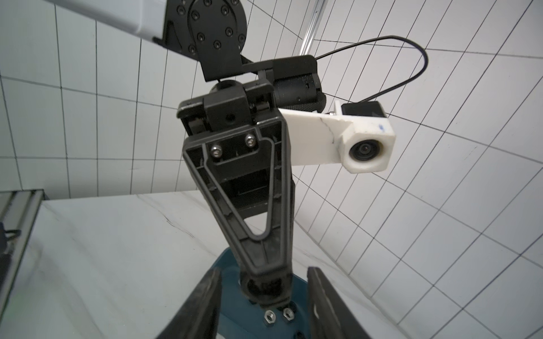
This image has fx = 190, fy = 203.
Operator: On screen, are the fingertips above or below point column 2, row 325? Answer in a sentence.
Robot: In the image, the fingertips are above point column 2, row 325.
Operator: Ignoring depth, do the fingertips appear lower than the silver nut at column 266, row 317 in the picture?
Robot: No.
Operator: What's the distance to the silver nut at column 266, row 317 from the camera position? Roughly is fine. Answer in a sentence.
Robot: From the lens, the silver nut at column 266, row 317 is about 40 cm away.
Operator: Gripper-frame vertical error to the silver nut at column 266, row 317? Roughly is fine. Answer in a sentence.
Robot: For the arm to point straight at the silver nut at column 266, row 317, its up/down shift in the gripper's own frame is 35 cm down.
